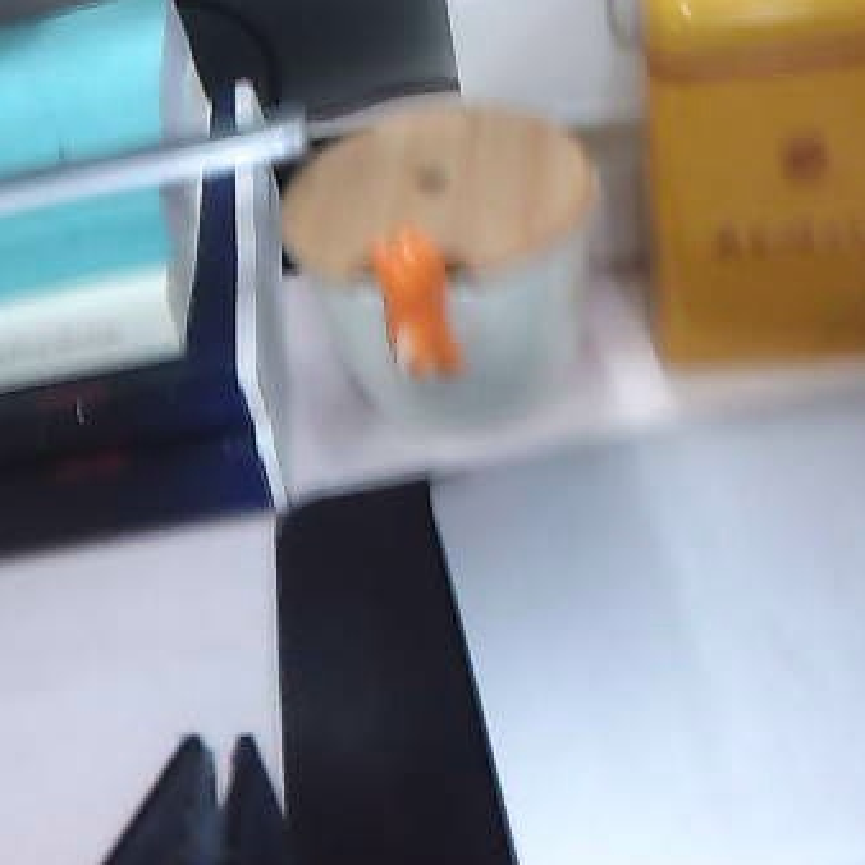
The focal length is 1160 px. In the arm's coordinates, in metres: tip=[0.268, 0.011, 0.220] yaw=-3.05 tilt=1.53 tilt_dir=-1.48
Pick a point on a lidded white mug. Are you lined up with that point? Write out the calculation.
Lidded white mug: at (438, 293)
Spot straight below the gripper: below the picture
Gap right in the picture ≈ 0.014 m
Gap up in the picture ≈ 0.221 m
Picture right, in the arm's axes = (cos(yaw), sin(yaw)) = (cos(-3.05), sin(-3.05)) = (-0.996, -0.091)
Picture up, in the arm's axes = (-sin(yaw), cos(yaw)) = (0.091, -0.996)
Move = gap right × picture right + gap up × picture up = 0.014 × (-0.996, -0.091) + 0.221 × (0.091, -0.996) = (0.006, -0.221) m
New position = tip + move = (0.268, 0.011) + (0.006, -0.221) = (0.274, -0.210) m
Distance to move = √(0.006² + (-0.221)²) = 0.221 m
Lined up (within 0.02 m)? 0.221 ≥ 0.02, so no
